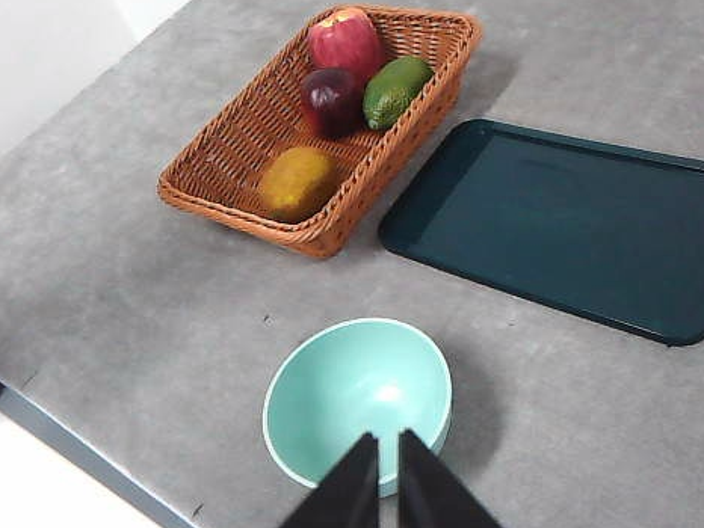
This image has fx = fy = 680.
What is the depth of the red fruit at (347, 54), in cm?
66.1
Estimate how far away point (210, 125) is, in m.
0.618
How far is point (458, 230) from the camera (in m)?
0.547
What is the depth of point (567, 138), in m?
0.573
